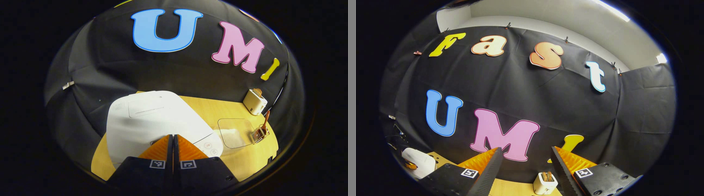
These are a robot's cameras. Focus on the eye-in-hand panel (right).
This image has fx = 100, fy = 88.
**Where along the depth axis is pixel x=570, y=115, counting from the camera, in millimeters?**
557 mm

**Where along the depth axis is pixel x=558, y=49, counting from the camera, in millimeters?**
663 mm

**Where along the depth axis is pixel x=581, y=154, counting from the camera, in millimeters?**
557 mm

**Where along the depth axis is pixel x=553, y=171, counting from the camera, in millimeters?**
563 mm

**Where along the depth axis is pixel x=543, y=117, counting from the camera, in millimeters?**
536 mm

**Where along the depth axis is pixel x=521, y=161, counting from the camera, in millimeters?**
506 mm

